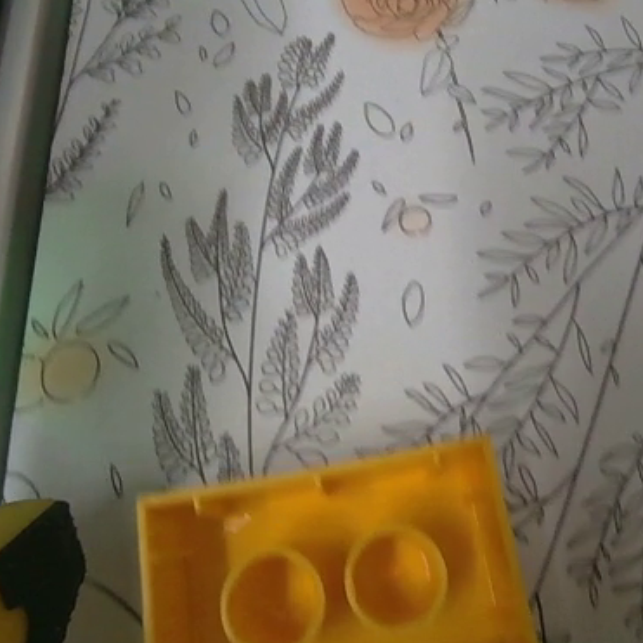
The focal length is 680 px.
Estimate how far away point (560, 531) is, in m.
0.109
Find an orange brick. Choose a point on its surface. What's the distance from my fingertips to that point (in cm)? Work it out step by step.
Where the fingertips would meet: at (389, 527), depth ≈ 9.3 cm
Orange brick: at (342, 583), depth ≈ 9.4 cm
Ahead = object depth - fingertip depth = 9.4 - 9.3 = 0.1 cm
Right of the fingertips ≈ -0.7 cm
Down from the fingertips ≈ 0.8 cm
Total distance = sqrt(ahead^2 + right^2 + down^2) = sqrt(0.1^2 + (-0.7)^2 + 0.8^2) = 1.1 cm
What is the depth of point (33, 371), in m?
0.117
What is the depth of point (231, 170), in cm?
13.3
